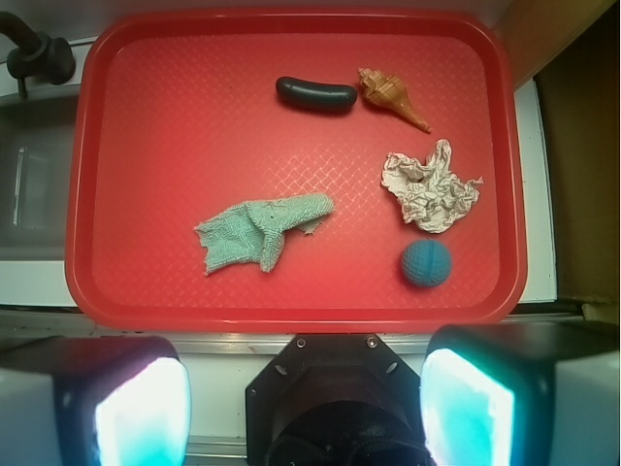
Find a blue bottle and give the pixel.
The camera can't see the blue bottle from here.
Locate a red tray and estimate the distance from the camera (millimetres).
x=147, y=311, 275 mm
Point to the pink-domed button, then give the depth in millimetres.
No pink-domed button in view, so I can't say.
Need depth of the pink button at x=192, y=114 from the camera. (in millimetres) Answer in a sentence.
I can't find the pink button in this picture.
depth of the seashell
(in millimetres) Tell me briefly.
Depth: 268 mm.
